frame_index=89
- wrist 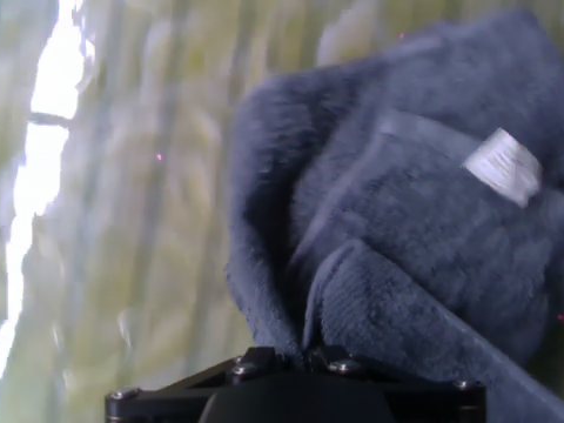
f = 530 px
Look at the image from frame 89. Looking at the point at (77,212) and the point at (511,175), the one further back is the point at (77,212).
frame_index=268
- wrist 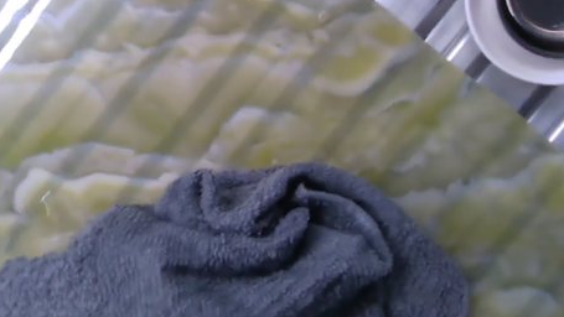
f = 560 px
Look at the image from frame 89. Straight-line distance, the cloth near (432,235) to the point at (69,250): 22 centimeters.
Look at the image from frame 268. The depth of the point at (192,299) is 25 centimeters.
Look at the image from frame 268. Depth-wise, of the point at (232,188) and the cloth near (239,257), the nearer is the cloth near (239,257).
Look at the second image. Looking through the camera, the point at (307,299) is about 27 centimeters away.
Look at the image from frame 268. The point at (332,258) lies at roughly 28 centimeters from the camera.
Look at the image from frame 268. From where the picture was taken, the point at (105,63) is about 35 centimeters away.
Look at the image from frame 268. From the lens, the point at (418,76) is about 35 centimeters away.
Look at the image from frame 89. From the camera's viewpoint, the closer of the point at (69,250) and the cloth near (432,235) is the cloth near (432,235).
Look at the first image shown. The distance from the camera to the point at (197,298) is 32 centimeters.
